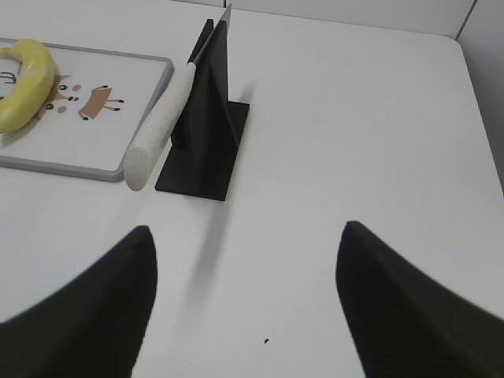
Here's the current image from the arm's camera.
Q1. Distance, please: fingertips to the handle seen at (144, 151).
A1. 16.4 cm

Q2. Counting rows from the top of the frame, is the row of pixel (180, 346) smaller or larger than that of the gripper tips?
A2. larger

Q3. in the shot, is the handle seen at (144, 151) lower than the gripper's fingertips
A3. no

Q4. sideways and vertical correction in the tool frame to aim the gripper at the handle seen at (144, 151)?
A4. 6.9 cm left and 2.1 cm down

